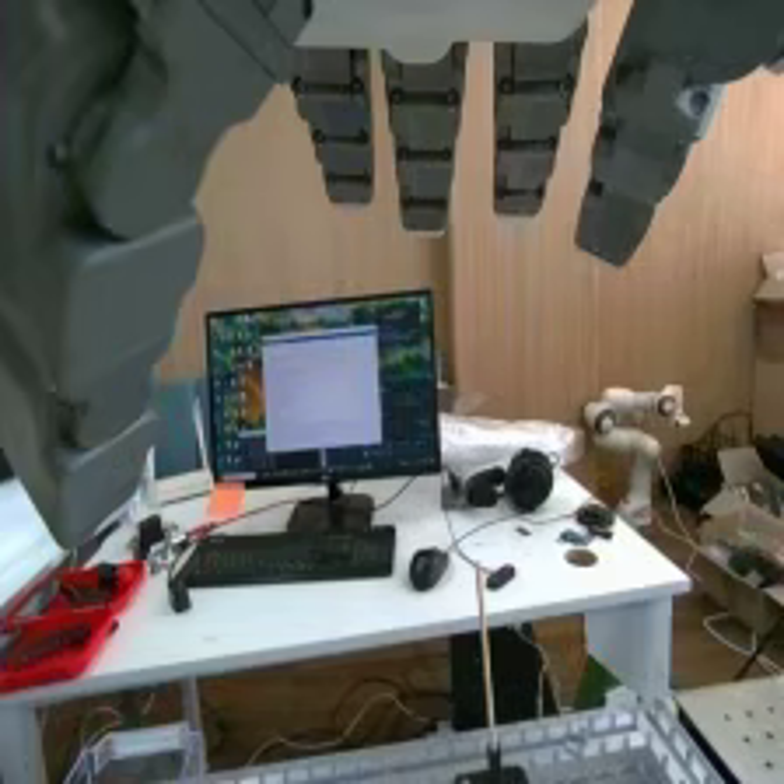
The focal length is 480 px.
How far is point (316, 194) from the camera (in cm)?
276.2
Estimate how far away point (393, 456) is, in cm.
110.7
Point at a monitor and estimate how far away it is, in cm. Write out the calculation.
Pixel: (323, 390)
Edges: (212, 417), (436, 405)
Apparent size = √((436 − 212)² + (417 − 405)²) = 224 px
True size ≈ 52.5 cm
Depth = focal length × true size ÷ apparent size = 480 × 52.5 ÷ 224 = 112.5 cm
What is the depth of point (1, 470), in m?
1.094
